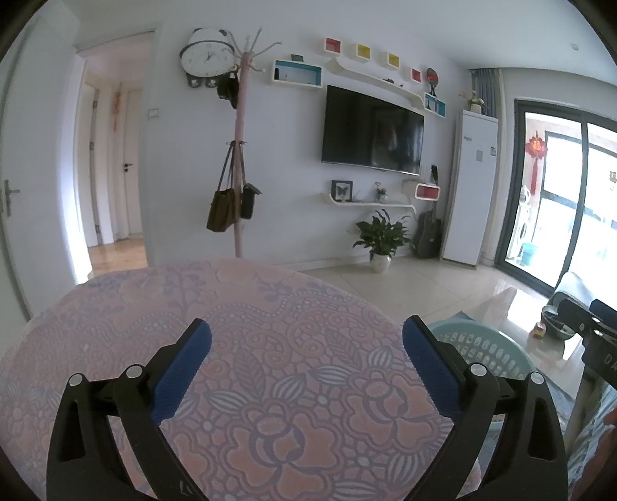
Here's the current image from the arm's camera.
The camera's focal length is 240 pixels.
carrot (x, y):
Not in view
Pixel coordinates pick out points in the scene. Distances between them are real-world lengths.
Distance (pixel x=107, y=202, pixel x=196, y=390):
3.25 m
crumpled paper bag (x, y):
Not in this picture
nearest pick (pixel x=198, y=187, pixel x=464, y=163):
Pixel x=198, y=187
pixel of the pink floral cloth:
x=268, y=308
